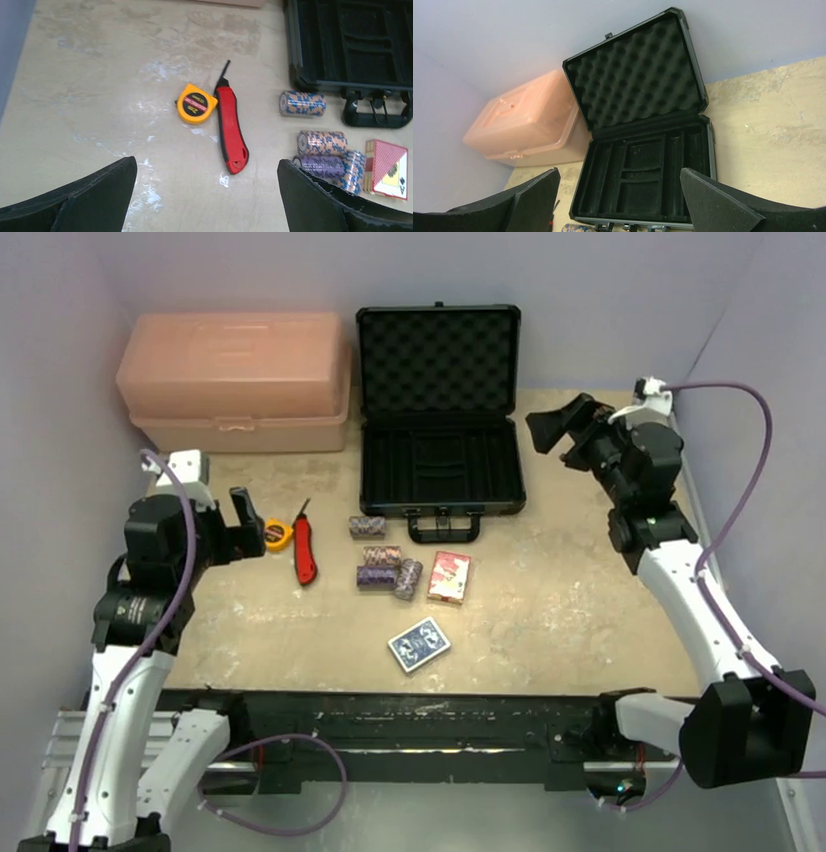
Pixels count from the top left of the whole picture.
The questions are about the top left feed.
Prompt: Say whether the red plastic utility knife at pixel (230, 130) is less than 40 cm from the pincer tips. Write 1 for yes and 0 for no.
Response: 1

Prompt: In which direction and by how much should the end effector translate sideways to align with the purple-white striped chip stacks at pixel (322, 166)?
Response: Right by 16.6 cm.

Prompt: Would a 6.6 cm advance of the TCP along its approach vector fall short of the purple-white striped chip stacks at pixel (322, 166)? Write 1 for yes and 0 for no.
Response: 1

